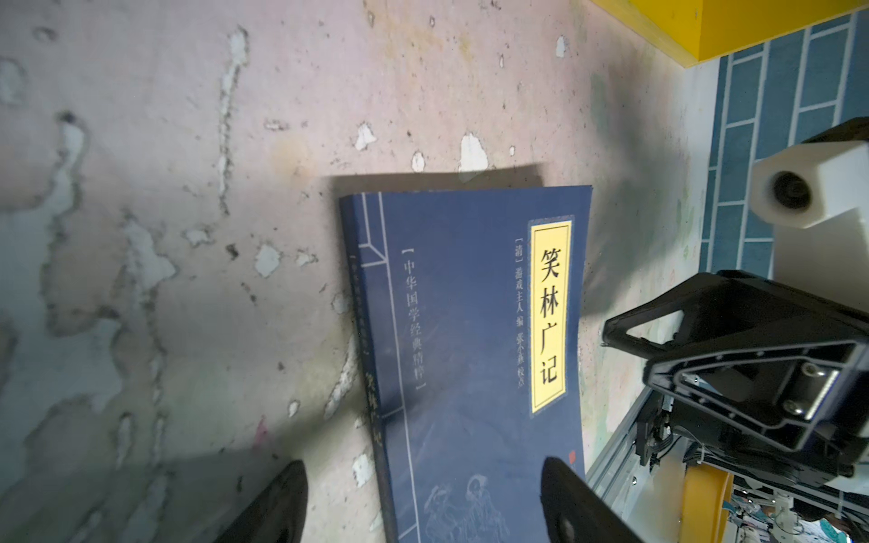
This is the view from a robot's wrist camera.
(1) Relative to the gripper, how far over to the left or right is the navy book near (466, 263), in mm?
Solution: 18 mm to the right
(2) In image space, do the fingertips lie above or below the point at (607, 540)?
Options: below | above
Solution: above
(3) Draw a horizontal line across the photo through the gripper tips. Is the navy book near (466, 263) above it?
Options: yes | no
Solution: yes
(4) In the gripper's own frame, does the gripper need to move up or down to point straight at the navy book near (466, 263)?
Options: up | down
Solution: up
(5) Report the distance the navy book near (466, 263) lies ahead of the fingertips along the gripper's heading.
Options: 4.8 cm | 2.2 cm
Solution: 4.8 cm
